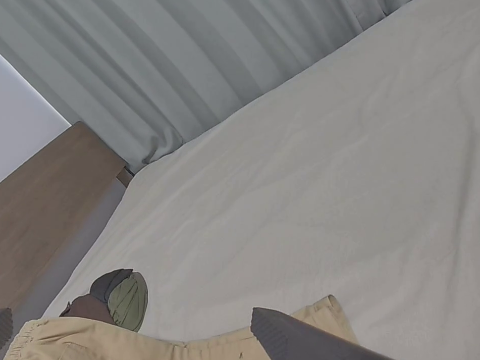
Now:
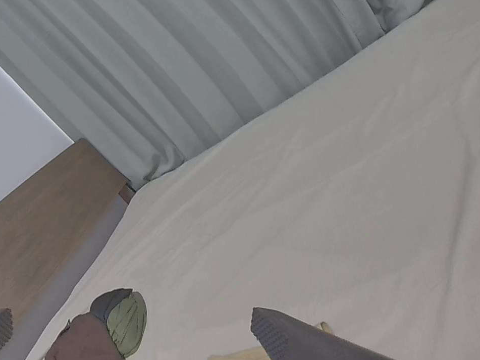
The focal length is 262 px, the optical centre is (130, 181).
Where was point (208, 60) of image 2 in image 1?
[207, 41]
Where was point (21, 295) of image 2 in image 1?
[21, 278]
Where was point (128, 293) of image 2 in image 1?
[129, 273]
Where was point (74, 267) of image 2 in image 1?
[74, 250]
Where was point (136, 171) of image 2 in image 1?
[134, 154]
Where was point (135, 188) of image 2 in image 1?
[133, 171]
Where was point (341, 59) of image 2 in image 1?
[342, 41]
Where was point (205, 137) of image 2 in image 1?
[204, 118]
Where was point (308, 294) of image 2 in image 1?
[312, 268]
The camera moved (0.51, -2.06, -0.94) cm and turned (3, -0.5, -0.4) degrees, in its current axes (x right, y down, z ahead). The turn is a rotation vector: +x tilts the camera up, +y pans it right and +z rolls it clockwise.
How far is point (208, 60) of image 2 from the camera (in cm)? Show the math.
Match in image 1: (207, 41)
Lens distortion: too large to triangulate
Estimated depth ≈ 107.7 cm
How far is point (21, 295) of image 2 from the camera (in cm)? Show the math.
Match in image 1: (21, 278)
Lens distortion: too large to triangulate
Estimated depth ≈ 94.8 cm
